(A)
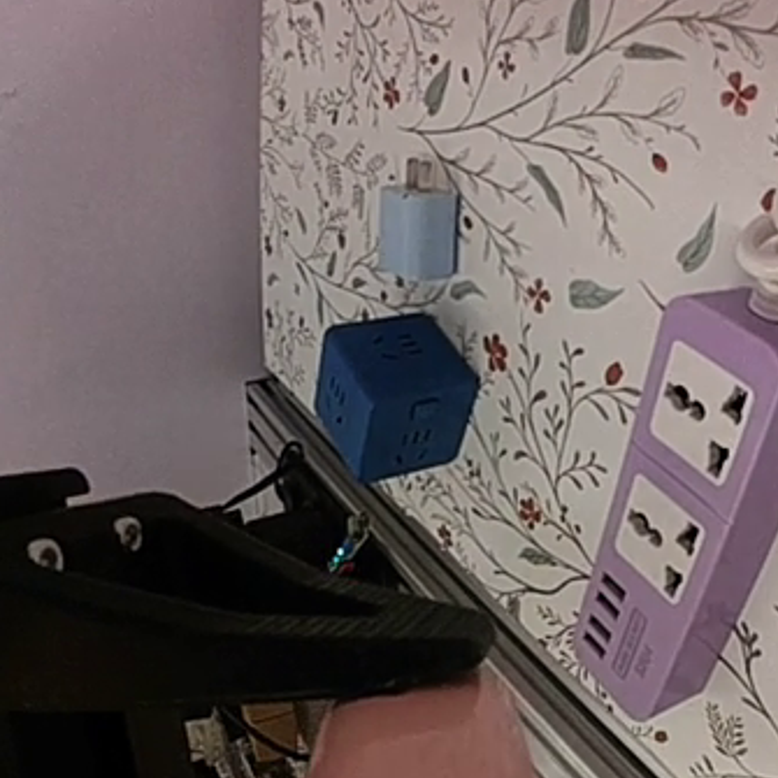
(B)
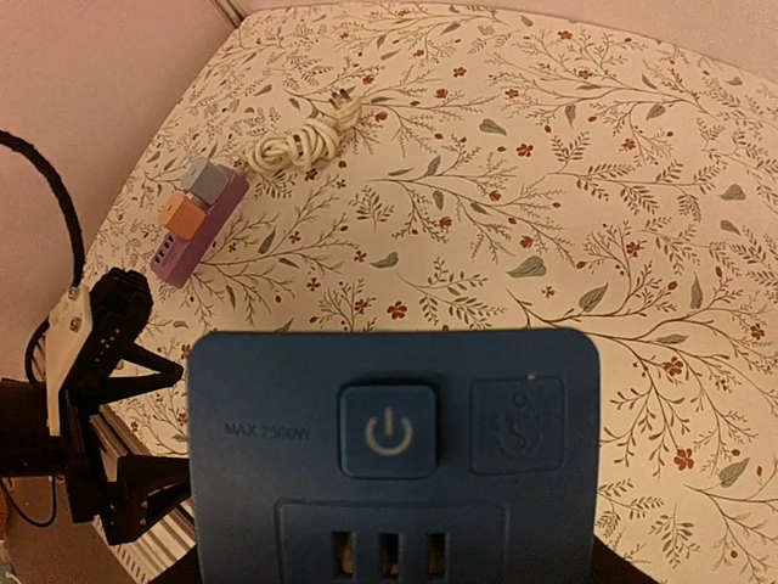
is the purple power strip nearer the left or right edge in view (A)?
right
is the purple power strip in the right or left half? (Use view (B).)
left
